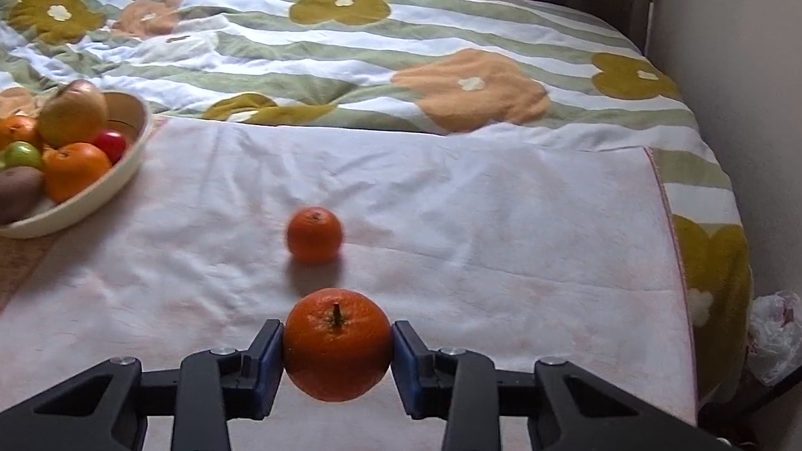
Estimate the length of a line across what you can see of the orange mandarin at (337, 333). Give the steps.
Actual size ≈ 3.3 cm
Edge pixels: (337, 288), (337, 402)
Apparent size = 402 - 288 = 114 px
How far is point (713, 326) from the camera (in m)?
0.424
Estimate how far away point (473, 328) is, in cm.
24.7
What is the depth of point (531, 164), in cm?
34.2
